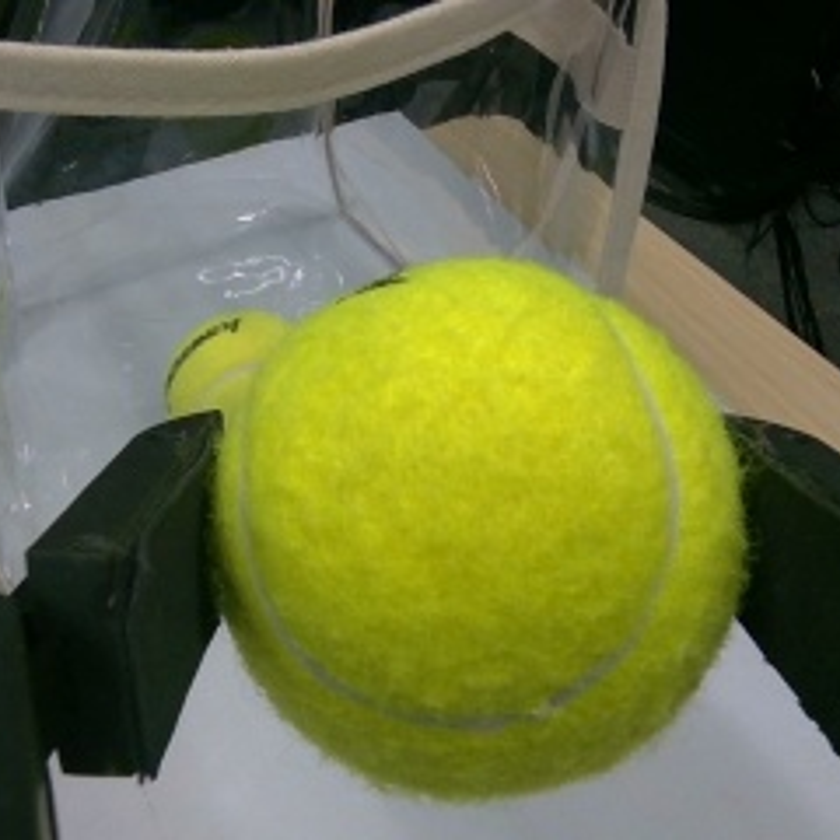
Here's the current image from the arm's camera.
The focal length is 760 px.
(1) From this photo, how wide is the tennis ball located at (481, 533)?
Solution: 1.9 inches.
(2) I'd like the distance from the camera to the tennis ball located at (481, 533).
Solution: 2.3 inches.
